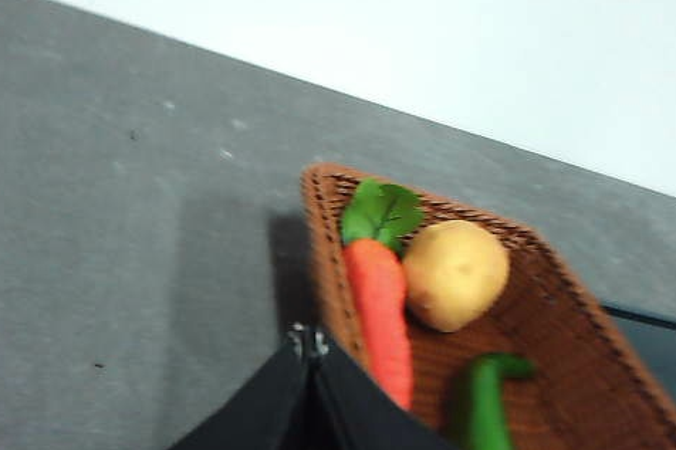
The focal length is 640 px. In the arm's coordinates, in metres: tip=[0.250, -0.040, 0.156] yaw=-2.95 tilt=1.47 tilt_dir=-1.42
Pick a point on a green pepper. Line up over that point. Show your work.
Green pepper: at (484, 412)
Where the gripper would land: below the image
Gap right in the image: about 0.129 m
Gap up in the image: about 0.128 m
Image right, in the arm's axes = (cos(yaw), sin(yaw)) = (cos(-2.95), sin(-2.95)) = (-0.982, -0.190)
Image up, in the arm's axes = (-sin(yaw), cos(yaw)) = (0.190, -0.982)
Move = gap right * image right + gap up * image up = 0.129 * (-0.982, -0.190) + 0.128 * (0.190, -0.982) = (-0.102, -0.150) m
Goal = tip + move = (0.250, -0.040) + (-0.102, -0.150) = (0.148, -0.190) m
Distance to move = sqrt((-0.102)^2 + (-0.150)^2) = 0.181 m
Lined up before the move (within 0.02 m)? 0.181 >= 0.02, so no
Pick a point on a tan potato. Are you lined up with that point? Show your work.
Tan potato: at (455, 274)
Where the gripper would land: below the image
Gap right in the image: about 0.120 m
Gap up in the image: about 0.212 m
Image right, in the arm's axes = (cos(yaw), sin(yaw)) = (cos(-2.95), sin(-2.95)) = (-0.982, -0.190)
Image up, in the arm's axes = (-sin(yaw), cos(yaw)) = (0.190, -0.982)
Move = gap right * image right + gap up * image up = 0.120 * (-0.982, -0.190) + 0.212 * (0.190, -0.982) = (-0.078, -0.231) m
Goal = tip + move = (0.250, -0.040) + (-0.078, -0.231) = (0.172, -0.271) m
Distance to move = sqrt((-0.078)^2 + (-0.231)^2) = 0.244 m
Lined up (within 0.02 m)? 0.244 >= 0.02, so no
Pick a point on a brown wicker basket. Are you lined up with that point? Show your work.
Brown wicker basket: at (584, 359)
Where the gripper would land: below the image
Gap right in the image: about 0.210 m
Gap up in the image: about 0.198 m
Image right, in the arm's axes = (cos(yaw), sin(yaw)) = (cos(-2.95), sin(-2.95)) = (-0.982, -0.190)
Image up, in the arm's axes = (-sin(yaw), cos(yaw)) = (0.190, -0.982)
Move = gap right * image right + gap up * image up = 0.210 * (-0.982, -0.190) + 0.198 * (0.190, -0.982) = (-0.169, -0.234) m
Goal = tip + move = (0.250, -0.040) + (-0.169, -0.234) = (0.081, -0.274) m
Distance to move = sqrt((-0.169)^2 + (-0.234)^2) = 0.289 m
Lined up (within 0.02 m)? 0.289 >= 0.02, so no
